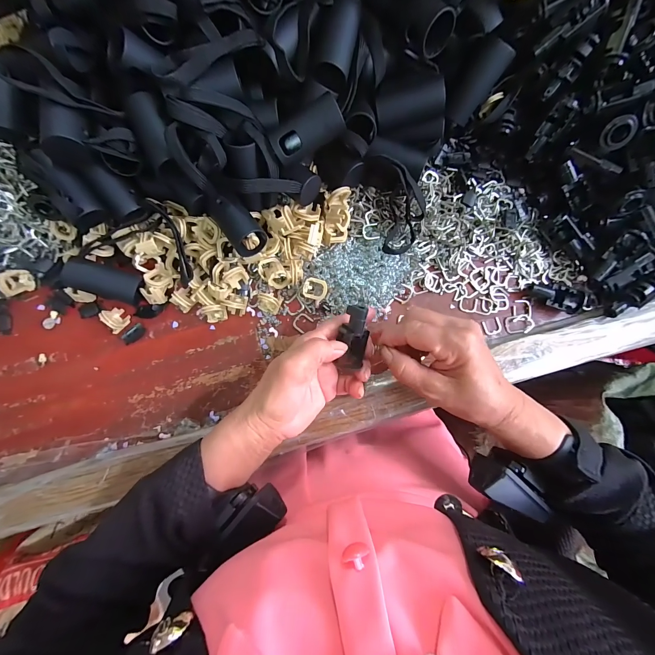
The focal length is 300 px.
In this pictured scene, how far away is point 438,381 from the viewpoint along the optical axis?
0.225 meters

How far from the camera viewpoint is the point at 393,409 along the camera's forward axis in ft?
1.001

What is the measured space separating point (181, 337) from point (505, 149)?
1.311 ft

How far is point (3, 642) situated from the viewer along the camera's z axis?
17.8cm

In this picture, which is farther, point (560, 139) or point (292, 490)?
point (560, 139)

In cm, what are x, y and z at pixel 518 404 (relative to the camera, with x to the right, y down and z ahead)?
(14.2, 5.7, 22.5)

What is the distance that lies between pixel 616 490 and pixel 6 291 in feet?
1.786

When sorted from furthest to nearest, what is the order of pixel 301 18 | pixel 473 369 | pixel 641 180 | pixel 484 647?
1. pixel 641 180
2. pixel 301 18
3. pixel 473 369
4. pixel 484 647

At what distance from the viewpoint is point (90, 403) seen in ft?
1.006

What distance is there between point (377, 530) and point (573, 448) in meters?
0.164

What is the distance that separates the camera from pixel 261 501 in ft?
0.759

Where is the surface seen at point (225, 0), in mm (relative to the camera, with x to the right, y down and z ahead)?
(-73, -235, 217)

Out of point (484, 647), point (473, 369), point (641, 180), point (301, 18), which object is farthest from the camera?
point (641, 180)

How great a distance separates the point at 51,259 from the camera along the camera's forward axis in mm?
307

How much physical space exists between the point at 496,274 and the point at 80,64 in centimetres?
42.8

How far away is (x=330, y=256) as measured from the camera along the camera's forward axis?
1.023 ft

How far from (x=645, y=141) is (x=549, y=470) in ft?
1.038

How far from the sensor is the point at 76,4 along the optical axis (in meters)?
0.255

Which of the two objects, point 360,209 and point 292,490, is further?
point 360,209

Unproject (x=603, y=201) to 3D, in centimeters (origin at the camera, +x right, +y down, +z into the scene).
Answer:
(27.7, -12.7, 30.2)

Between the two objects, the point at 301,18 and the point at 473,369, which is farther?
the point at 301,18

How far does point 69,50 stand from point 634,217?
52.9cm

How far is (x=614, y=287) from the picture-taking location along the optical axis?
0.312 metres
